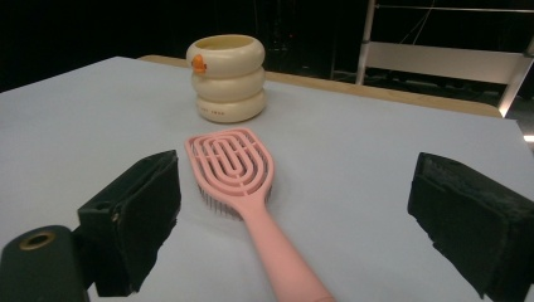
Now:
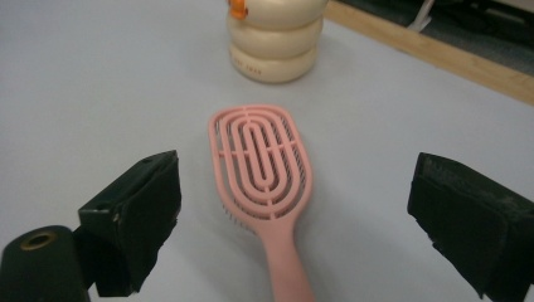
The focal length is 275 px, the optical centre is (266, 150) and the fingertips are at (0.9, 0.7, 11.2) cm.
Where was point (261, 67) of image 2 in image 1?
[223, 109]
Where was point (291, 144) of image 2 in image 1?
[253, 144]
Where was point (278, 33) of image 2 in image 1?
[232, 80]
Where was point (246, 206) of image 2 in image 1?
[222, 189]
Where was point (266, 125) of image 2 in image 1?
[231, 139]
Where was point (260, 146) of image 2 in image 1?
[228, 151]
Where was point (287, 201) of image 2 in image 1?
[255, 182]
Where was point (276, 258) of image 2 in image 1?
[255, 223]
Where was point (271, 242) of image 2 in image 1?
[248, 211]
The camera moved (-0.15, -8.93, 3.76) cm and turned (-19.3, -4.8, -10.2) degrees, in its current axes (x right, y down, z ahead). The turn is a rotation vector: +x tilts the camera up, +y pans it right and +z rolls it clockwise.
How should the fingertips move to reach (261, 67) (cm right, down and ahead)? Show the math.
Same point in image 1: (223, 109)
Lens distortion: small
Without the rotation = (223, 109) rotated by (19.3, 4.8, 10.2) degrees = (260, 0)
Disparity in y = 0 - 67 = -67 px
Pixels from centre = 0 - 150 = -150 px
Depth = (focal length × move down - pixels from centre × move ahead) / disparity = (275 × (-8.93) - (-150) × 3.76) / (-67) = (-2455.75 - (-564)) / (-67) = -1891.75 / (-67) = 28.2 cm
Right of the camera = (x - centre x) × depth / focal length = (261 - 266) × 28.2 / 275 = -0.5 cm
Down from the camera = (y - centre y) × depth / focal length = (67 - 150) × 28.2 / 275 = -8.5 cm
From the fingertips = (right, down, depth) - fingertips = (-0.5, -8.5, 28.2) - (0.9, 0.7, 11.2) = (-1.4, -9.2, 17.0) cm
Between the fingers? no
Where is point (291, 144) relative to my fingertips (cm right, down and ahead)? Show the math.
Same point in image 1: (253, 144)
Lens distortion: small
Without the rotation = (253, 144) rotated by (19.3, 4.8, 10.2) degrees = (286, 47)
Disparity in y = 47 - 144 = -97 px
Pixels from centre = 47 - 150 = -103 px
Depth = (focal length × move down - pixels from centre × move ahead) / disparity = (275 × (-8.93) - (-103) × 3.76) / (-97) = (-2455.75 - (-387.28)) / (-97) = -2068.47 / (-97) = 21.3 cm
Right of the camera = (x - centre x) × depth / focal length = (291 - 266) × 21.3 / 275 = 1.9 cm
Down from the camera = (y - centre y) × depth / focal length = (144 - 150) × 21.3 / 275 = -0.5 cm
From the fingertips = (right, down, depth) - fingertips = (1.9, -0.5, 21.3) - (0.9, 0.7, 11.2) = (1.0, -1.2, 10.1) cm
Between the fingers? no
